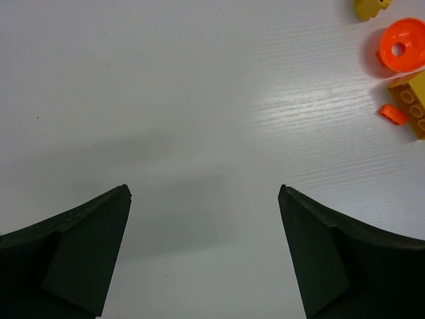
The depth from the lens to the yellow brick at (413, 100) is 9.2in.
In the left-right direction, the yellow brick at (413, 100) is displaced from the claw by 7.4in right.
